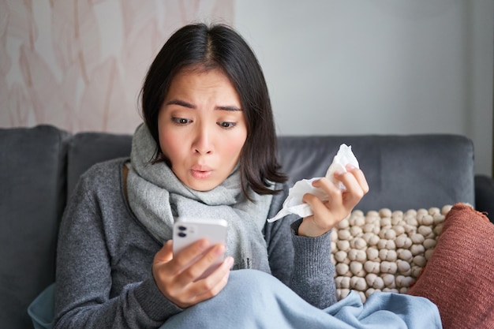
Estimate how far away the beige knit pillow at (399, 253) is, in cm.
145.6
